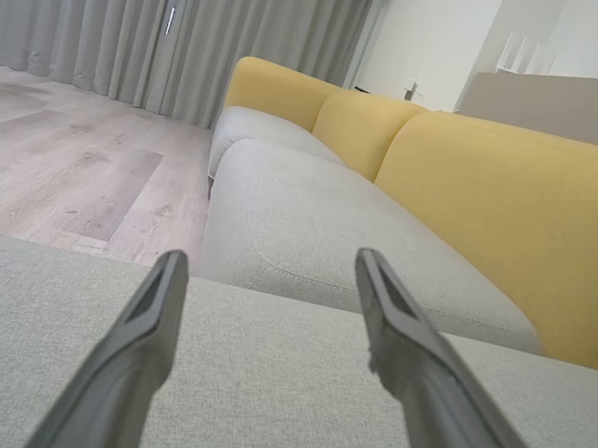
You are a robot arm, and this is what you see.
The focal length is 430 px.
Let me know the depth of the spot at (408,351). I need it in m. 0.08
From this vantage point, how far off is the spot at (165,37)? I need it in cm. 332
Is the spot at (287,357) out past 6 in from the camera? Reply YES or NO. YES
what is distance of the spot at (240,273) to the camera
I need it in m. 0.64
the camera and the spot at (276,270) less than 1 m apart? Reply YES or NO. YES
